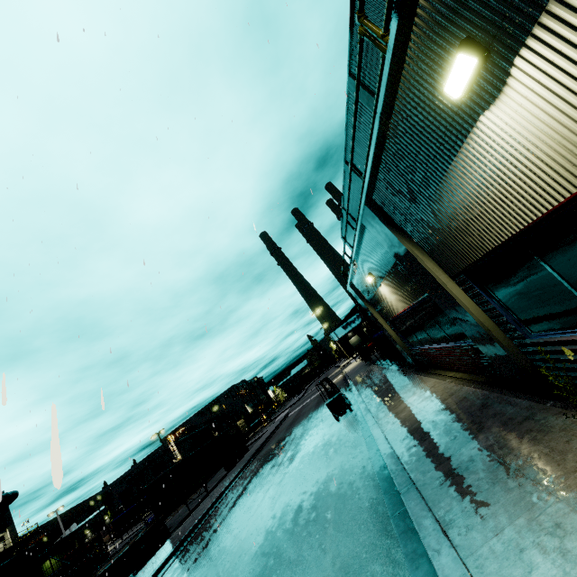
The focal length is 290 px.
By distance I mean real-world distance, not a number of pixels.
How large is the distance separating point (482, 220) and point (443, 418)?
496 cm

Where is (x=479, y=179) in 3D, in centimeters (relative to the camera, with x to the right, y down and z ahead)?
(245, -139, 370)

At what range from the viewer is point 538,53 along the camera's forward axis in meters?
2.37

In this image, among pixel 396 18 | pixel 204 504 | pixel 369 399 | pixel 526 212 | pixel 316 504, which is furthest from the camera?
pixel 204 504

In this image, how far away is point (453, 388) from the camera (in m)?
8.11

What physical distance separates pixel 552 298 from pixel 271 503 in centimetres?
1144

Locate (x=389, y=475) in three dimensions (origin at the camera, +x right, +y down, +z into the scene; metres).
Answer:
(2.32, 4.27, 6.59)

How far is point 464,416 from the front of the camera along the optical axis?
244 inches

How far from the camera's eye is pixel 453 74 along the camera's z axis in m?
2.92

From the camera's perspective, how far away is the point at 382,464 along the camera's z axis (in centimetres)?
733

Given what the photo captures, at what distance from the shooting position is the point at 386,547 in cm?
472

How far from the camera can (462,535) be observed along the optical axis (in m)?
3.58

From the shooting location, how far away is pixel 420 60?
10.9 feet

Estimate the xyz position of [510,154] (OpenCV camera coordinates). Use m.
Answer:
(2.41, -1.45, 3.13)

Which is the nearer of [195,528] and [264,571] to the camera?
[264,571]

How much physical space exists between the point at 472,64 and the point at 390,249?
14.7 ft

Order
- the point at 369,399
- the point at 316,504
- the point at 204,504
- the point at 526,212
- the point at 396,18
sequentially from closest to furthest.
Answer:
1. the point at 396,18
2. the point at 526,212
3. the point at 316,504
4. the point at 369,399
5. the point at 204,504

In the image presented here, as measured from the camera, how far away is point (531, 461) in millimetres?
3883

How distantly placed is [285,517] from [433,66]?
36.5ft

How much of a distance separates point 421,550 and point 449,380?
6327mm

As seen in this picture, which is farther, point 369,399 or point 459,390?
point 369,399

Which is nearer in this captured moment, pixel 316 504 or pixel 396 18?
pixel 396 18

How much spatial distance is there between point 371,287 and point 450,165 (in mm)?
7978
